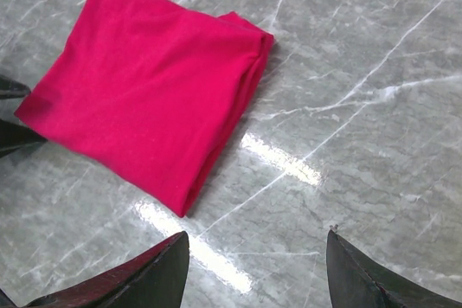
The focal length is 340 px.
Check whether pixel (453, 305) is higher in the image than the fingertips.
No.
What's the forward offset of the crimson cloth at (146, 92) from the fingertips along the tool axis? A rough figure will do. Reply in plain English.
0.25 m ahead.
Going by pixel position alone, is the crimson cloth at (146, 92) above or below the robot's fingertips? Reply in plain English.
In the frame, the crimson cloth at (146, 92) is above the robot's fingertips.
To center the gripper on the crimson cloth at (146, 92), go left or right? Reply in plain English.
Hmm, left.
